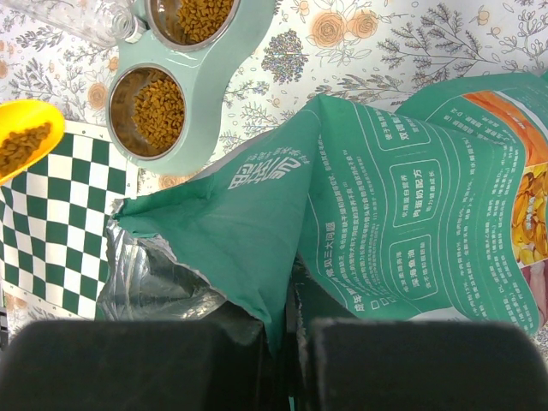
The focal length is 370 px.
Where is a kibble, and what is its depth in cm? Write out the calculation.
Position in the image: (21, 143)
Opposite edges: (7, 137), (29, 158)
Size in pixels = sqrt((29 - 7)**2 + (158 - 137)**2) = 30 px
Actual size ~ 2.9 cm
Depth = focal length * actual size / size in pixels = 370 * 2.9 / 30 = 35.8 cm
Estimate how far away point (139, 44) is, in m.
0.458
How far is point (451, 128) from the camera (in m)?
0.211
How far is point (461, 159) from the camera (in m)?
0.185
